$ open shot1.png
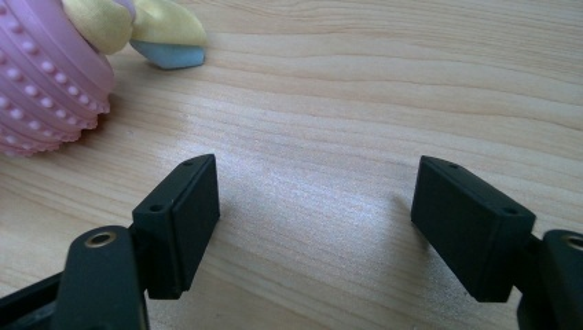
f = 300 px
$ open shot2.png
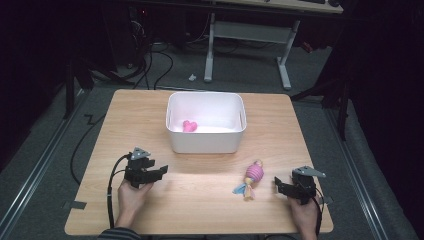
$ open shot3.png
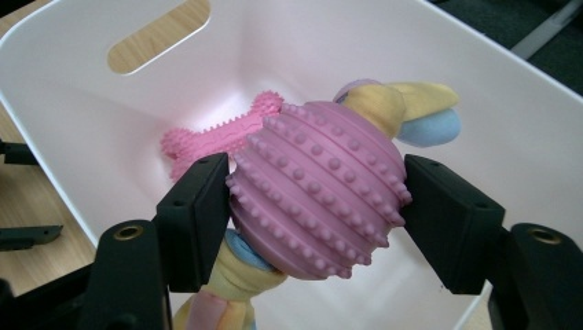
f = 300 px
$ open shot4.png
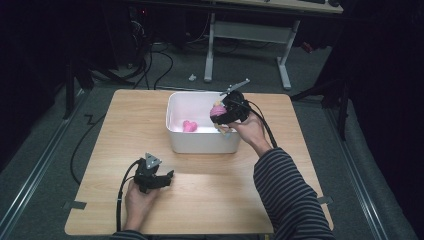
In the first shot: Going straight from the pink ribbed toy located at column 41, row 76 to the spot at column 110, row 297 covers 8 centimetres.
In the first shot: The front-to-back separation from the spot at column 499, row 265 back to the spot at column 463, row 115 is 6 centimetres.
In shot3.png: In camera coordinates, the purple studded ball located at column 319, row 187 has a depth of 8 centimetres.
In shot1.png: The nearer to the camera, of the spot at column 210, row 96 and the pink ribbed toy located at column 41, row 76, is the pink ribbed toy located at column 41, row 76.
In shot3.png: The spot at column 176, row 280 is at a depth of 7 centimetres.
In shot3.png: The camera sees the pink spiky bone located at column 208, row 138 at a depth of 25 centimetres.
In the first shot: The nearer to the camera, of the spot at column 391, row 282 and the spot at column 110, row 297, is the spot at column 110, row 297.
